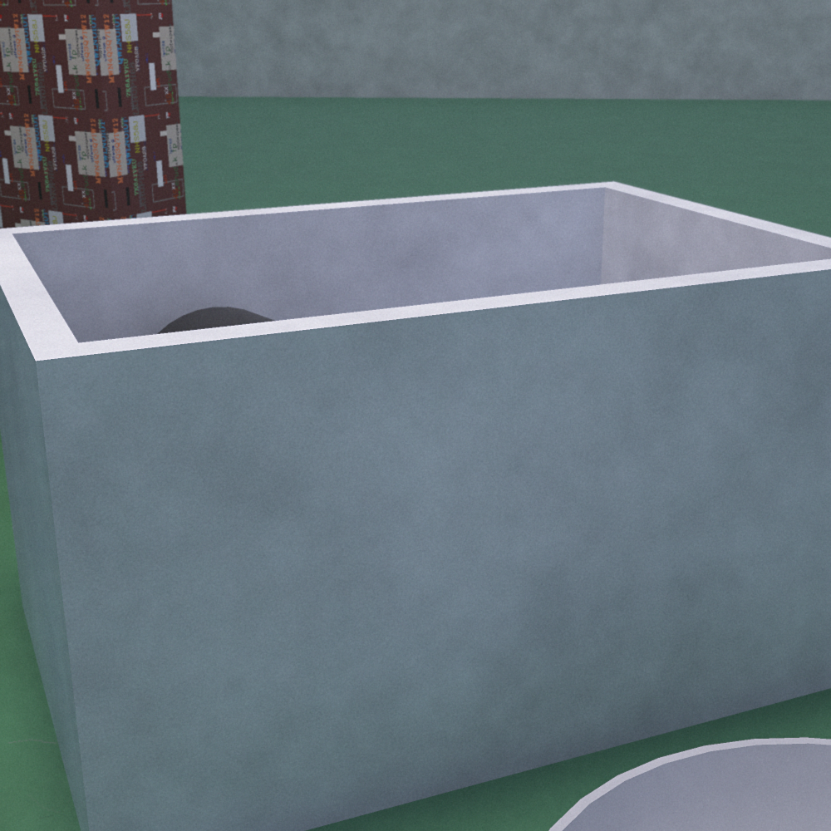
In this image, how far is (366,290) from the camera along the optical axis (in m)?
0.56

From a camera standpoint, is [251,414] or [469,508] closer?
[251,414]

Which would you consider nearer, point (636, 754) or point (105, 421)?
point (105, 421)

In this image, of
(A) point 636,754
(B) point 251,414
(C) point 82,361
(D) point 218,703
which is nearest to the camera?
(C) point 82,361

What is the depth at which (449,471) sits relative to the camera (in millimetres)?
387

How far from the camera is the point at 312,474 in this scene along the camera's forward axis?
368mm

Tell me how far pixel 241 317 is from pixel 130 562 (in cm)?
14.7

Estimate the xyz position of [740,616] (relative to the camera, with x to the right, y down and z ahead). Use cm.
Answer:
(12.0, 7.4, 45.5)

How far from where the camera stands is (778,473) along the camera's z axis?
44.1 centimetres

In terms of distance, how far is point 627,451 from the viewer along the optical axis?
412 millimetres

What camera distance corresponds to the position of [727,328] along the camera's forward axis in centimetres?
41.2

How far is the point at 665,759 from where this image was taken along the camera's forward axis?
35.3cm

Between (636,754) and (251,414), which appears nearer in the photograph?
(251,414)

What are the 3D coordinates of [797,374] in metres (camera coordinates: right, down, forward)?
(0.133, -0.014, 0.430)

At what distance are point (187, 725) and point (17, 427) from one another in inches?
4.81

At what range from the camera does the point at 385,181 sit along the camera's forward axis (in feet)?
5.69

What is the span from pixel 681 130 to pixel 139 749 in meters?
2.11

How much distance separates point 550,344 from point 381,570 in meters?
0.09

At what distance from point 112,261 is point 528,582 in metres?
0.23

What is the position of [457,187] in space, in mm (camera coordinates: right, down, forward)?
(57, -310, 1680)

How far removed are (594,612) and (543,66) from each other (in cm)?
266.3

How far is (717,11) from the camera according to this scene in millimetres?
2827

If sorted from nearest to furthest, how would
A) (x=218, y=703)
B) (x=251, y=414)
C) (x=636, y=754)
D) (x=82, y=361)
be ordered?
(x=82, y=361) → (x=251, y=414) → (x=218, y=703) → (x=636, y=754)
